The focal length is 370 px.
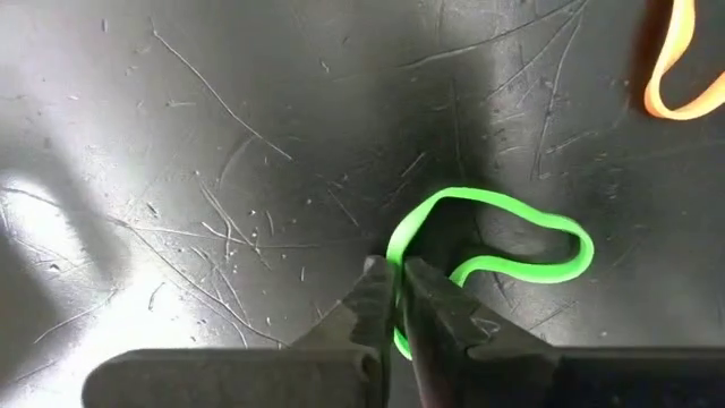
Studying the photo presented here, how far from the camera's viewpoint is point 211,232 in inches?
4.16

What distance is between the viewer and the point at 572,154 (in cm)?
8.6

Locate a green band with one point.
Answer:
[499,243]

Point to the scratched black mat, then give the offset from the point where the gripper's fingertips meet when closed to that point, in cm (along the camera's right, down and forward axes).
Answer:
(205,170), offset (-5.4, -2.9, -1.0)

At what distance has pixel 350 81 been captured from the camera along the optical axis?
8.7 cm

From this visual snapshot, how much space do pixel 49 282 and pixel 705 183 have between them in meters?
0.19

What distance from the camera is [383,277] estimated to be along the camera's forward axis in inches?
3.51

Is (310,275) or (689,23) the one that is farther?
(310,275)

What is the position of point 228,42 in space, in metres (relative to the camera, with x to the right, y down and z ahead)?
(-0.033, -0.040, 0.089)

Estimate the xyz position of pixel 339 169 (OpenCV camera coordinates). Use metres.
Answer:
(-0.007, -0.010, 0.095)

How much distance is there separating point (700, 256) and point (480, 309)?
0.06m

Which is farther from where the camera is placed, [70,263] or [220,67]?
[70,263]

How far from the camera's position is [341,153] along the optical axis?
93 mm

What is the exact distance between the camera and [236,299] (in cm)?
11.2

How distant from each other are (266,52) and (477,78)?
0.05 m

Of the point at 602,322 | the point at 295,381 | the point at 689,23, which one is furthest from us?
the point at 602,322

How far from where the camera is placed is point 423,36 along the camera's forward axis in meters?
0.08

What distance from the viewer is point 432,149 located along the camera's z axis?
0.294 ft
